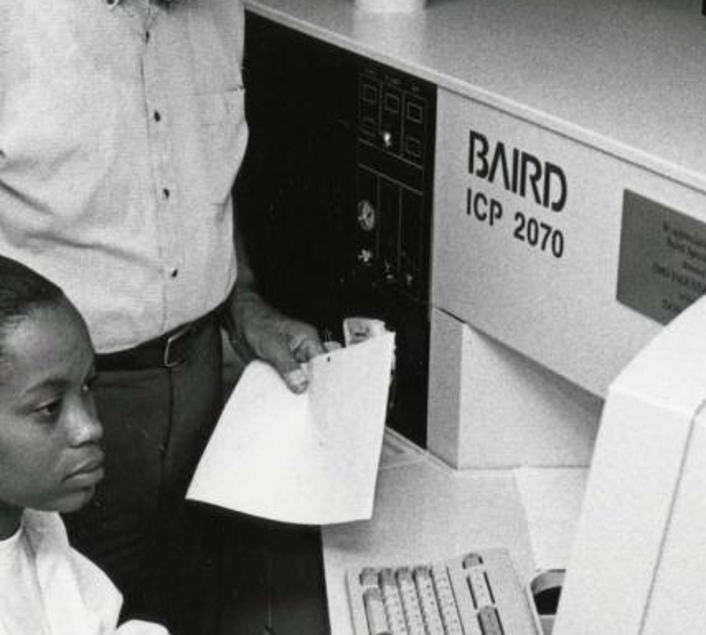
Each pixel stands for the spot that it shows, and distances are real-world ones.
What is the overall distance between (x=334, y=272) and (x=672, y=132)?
2.08 ft

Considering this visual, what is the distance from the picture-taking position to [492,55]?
2.12 m

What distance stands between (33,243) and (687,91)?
0.75 meters

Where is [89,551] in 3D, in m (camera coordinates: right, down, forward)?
(-0.32, 0.29, 2.14)

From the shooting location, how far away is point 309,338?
2.12 meters

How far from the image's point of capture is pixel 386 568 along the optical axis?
1948 millimetres

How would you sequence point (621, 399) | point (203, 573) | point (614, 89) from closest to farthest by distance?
point (621, 399) < point (614, 89) < point (203, 573)

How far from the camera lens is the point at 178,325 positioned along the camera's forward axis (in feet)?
6.79

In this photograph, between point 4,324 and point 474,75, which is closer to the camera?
point 4,324

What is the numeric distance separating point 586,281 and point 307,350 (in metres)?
0.40

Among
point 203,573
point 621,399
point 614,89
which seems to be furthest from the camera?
point 203,573

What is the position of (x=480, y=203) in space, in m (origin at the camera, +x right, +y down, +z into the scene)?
(0.15, -0.13, 2.01)

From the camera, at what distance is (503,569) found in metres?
1.92

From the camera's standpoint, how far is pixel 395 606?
1.86 metres

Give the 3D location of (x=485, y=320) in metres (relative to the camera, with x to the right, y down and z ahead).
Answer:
(0.16, 0.00, 2.06)

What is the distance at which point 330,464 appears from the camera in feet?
6.51

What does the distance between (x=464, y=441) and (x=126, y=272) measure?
48cm

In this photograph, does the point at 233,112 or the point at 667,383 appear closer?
the point at 667,383

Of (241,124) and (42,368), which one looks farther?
(241,124)

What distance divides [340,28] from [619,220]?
0.60 metres

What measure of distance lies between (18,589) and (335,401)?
528mm

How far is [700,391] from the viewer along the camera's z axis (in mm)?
1308

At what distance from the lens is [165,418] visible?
2.10 metres
